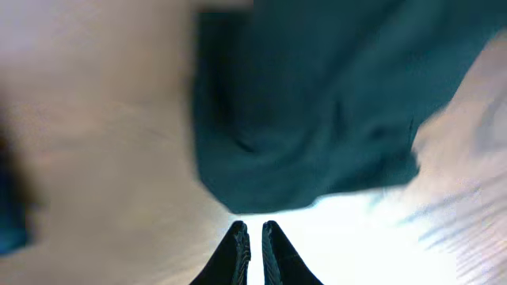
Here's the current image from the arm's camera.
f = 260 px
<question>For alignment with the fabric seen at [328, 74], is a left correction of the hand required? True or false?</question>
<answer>False.</answer>
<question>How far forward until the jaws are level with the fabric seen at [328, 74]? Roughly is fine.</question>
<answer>18 cm.</answer>
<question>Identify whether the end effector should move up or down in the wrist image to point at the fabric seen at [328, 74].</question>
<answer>Up.</answer>
